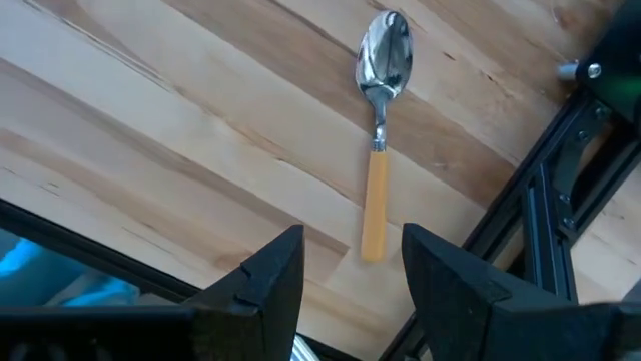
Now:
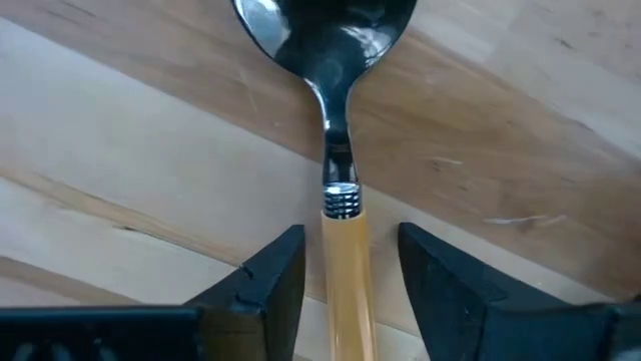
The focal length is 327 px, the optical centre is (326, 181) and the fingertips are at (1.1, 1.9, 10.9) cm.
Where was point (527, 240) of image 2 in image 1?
[446, 174]
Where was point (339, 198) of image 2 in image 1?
[377, 143]
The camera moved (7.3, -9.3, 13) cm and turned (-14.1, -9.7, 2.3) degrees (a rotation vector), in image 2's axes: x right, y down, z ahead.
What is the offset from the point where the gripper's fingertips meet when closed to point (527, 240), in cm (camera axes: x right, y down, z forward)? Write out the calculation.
Match in image 1: (446, 174)
Lens distortion: small
Without the rotation = (446, 174) rotated by (14.1, 9.7, -2.3) degrees = (518, 80)
Disparity in y = 80 - 240 = -160 px
Pixels from centre = 80 - 181 = -101 px
Depth = (focal length * move down - pixels from centre * move ahead) / disparity = (327 * (-9.3) - (-101) * 13) / (-160) = (-3041.1 - (-1313)) / (-160) = -1728.1 / (-160) = 10.8 cm
Right of the camera = (x - centre x) * depth / focal length = (527 - 326) * 10.8 / 327 = 6.6 cm
Down from the camera = (y - centre y) * depth / focal length = (240 - 181) * 10.8 / 327 = 1.9 cm
From the fingertips = (right, down, depth) - fingertips = (6.6, 1.9, 10.8) - (1.1, 1.9, 10.9) = (5.5, 0.0, -0.1) cm
Between the fingers? no
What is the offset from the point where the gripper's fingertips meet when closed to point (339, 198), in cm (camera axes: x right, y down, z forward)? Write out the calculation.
Match in image 1: (377, 143)
Lens distortion: small
Without the rotation = (377, 143) rotated by (14.1, 9.7, -2.3) degrees = (438, 50)
Disparity in y = 50 - 198 = -148 px
Pixels from centre = 50 - 181 = -131 px
Depth = (focal length * move down - pixels from centre * move ahead) / disparity = (327 * (-9.3) - (-131) * 13) / (-148) = (-3041.1 - (-1703)) / (-148) = -1338.1 / (-148) = 9.0 cm
Right of the camera = (x - centre x) * depth / focal length = (339 - 326) * 9.0 / 327 = 0.4 cm
Down from the camera = (y - centre y) * depth / focal length = (198 - 181) * 9.0 / 327 = 0.5 cm
From the fingertips = (right, down, depth) - fingertips = (0.4, 0.5, 9.0) - (1.1, 1.9, 10.9) = (-0.7, -1.4, -1.9) cm
Between the fingers? no
